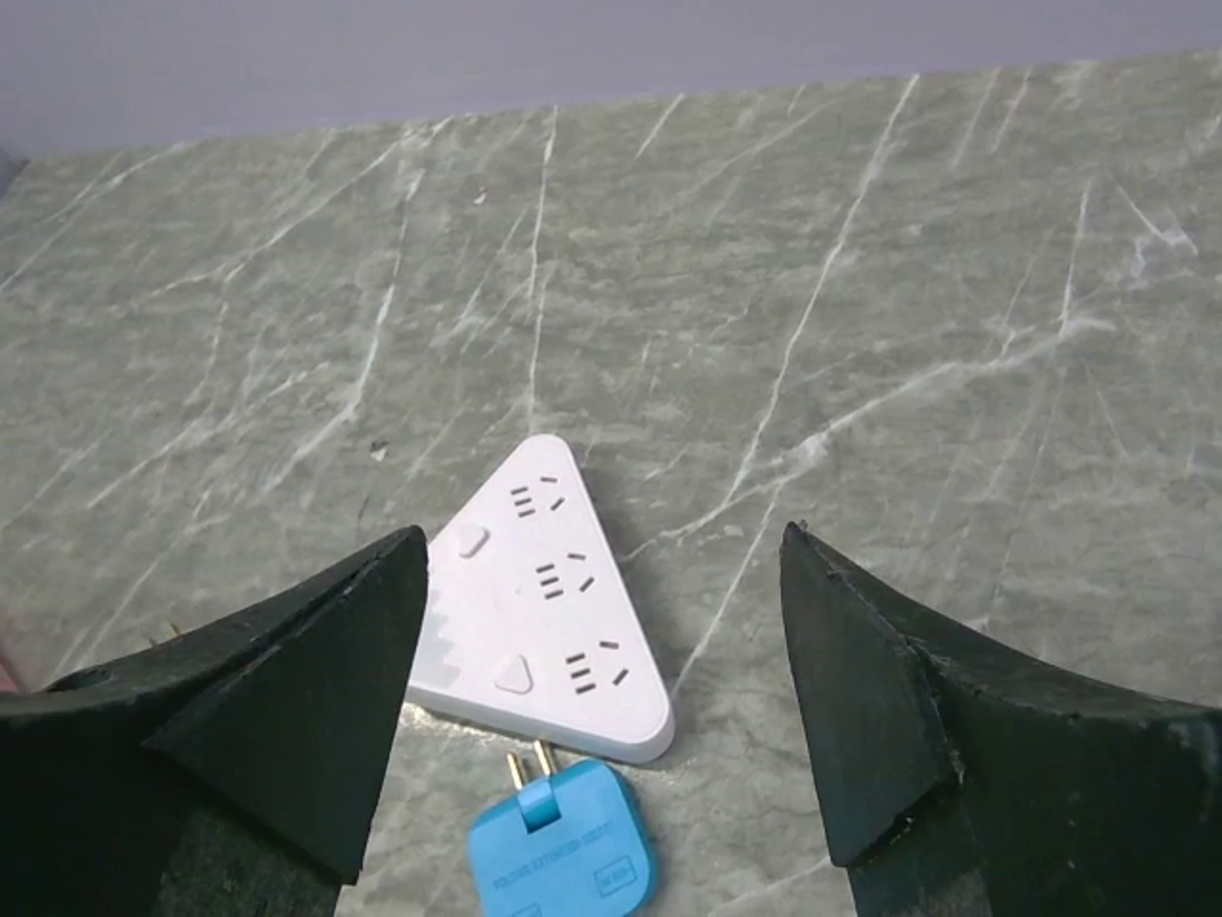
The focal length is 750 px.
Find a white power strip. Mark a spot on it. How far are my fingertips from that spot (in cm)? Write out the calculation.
Where the fingertips would meet: at (598, 547), depth ≈ 14.9 cm
White power strip: at (531, 648), depth ≈ 29.8 cm
Ahead = object depth - fingertip depth = 29.8 - 14.9 = 14.9 cm
Right of the fingertips ≈ -3.2 cm
Down from the fingertips ≈ 5.9 cm
Straight-line distance = √(ahead² + right² + down²) = √(14.9² + (-3.2)² + 5.9²) = 16.3 cm
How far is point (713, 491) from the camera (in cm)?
35.6
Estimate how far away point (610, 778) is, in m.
0.289
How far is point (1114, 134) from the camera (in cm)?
40.2
